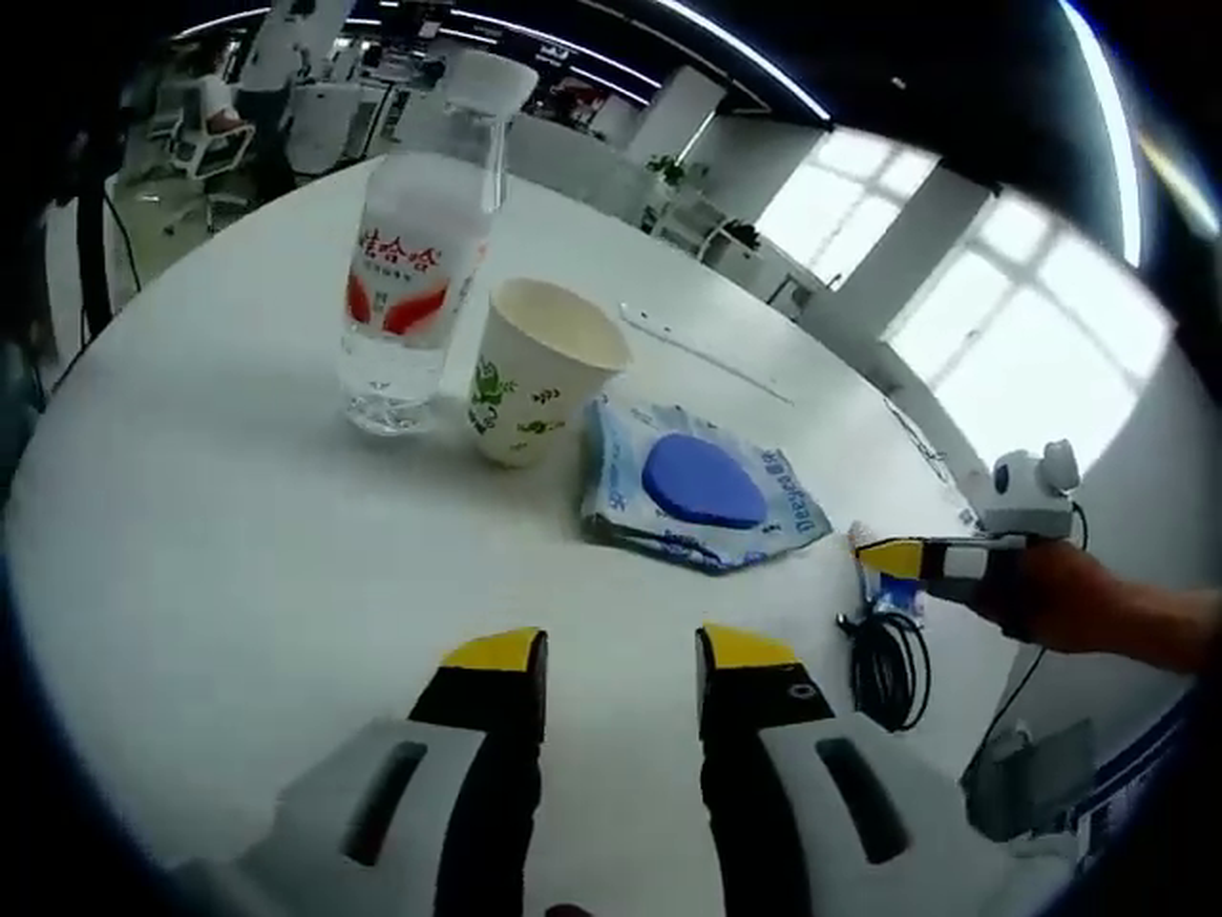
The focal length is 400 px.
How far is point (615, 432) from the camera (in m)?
0.247
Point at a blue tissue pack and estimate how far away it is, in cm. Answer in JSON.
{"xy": [766, 516], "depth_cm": 29.1}
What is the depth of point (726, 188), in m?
4.457
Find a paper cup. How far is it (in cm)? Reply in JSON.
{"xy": [548, 352], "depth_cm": 15.8}
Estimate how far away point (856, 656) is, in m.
0.237
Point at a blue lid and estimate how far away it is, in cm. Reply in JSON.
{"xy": [694, 478], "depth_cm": 26.9}
